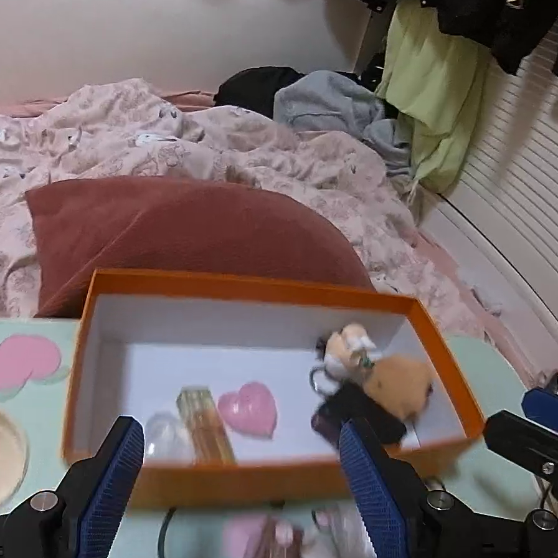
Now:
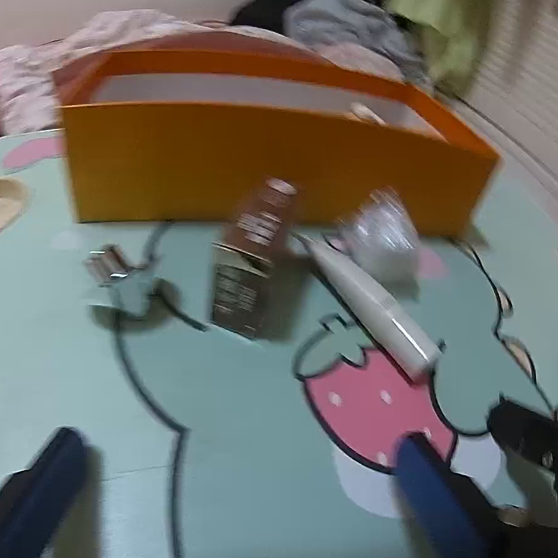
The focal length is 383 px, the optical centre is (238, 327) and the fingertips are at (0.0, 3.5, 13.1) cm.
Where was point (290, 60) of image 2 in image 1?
[289, 288]
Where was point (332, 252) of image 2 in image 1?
[318, 544]
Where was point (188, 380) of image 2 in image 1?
out of view
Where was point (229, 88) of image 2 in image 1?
[224, 316]
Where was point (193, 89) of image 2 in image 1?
[186, 316]
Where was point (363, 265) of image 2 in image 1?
[343, 557]
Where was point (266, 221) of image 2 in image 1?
out of view
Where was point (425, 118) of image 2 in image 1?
[420, 337]
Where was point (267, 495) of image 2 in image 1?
out of view
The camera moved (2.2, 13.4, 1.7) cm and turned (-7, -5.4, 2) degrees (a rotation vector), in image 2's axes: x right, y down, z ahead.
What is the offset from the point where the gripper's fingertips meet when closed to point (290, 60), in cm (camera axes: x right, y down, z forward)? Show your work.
Same point in image 1: (289, 288)
Lens distortion: too large to triangulate
Estimated depth ≈ 22.8 cm
Right of the camera ≈ 3.8 cm
Down from the camera ≈ -19.6 cm
From the fingertips = (right, down, depth) − fingertips = (3.8, -19.6, 22.8) − (0.0, 3.5, 13.1) = (3.8, -23.1, 9.7) cm
Would the fingertips close on that exact spot? no
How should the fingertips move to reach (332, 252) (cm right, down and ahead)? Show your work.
Same point in image 1: (318, 544)
Lens distortion: too large to triangulate
Estimated depth ≈ 17.3 cm
Right of the camera ≈ 4.4 cm
Down from the camera ≈ -3.5 cm
From the fingertips = (right, down, depth) − fingertips = (4.4, -3.5, 17.3) − (0.0, 3.5, 13.1) = (4.4, -7.0, 4.2) cm
Would the fingertips close on that exact spot? no
